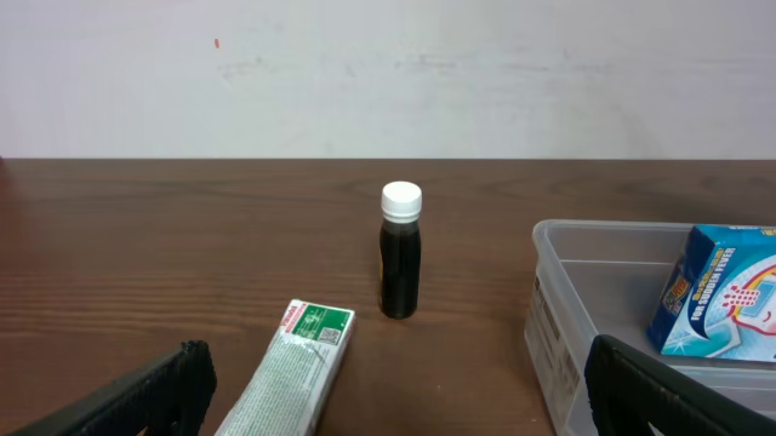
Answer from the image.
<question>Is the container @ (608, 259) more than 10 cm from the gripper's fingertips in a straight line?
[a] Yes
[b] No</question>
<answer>[a] Yes</answer>
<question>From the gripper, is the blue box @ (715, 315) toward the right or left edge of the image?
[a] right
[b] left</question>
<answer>[a] right</answer>
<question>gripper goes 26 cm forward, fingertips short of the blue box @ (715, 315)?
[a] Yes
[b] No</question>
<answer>[b] No</answer>
